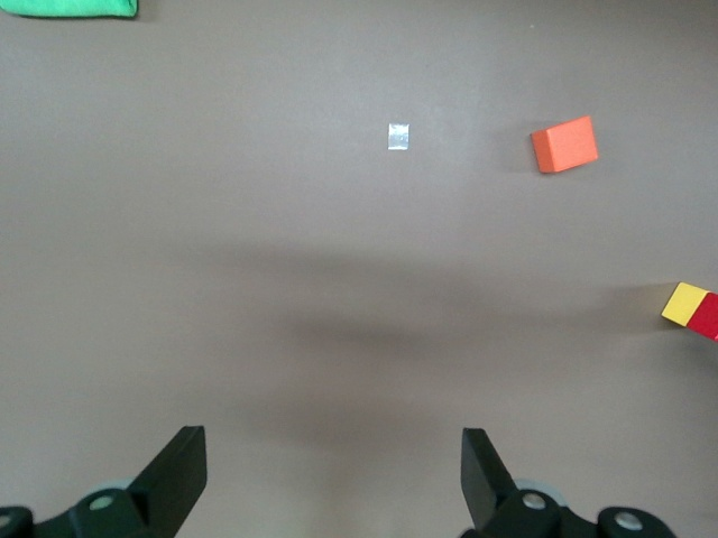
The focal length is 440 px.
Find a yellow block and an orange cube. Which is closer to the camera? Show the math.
Yellow block: pixel (687, 297), depth ~ 54.3 cm
Orange cube: pixel (564, 146), depth ~ 48.4 cm
Depths: 48.4 < 54.3
Closer: orange cube
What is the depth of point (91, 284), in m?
0.584
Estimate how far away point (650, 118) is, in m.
0.520
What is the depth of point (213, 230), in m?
0.564
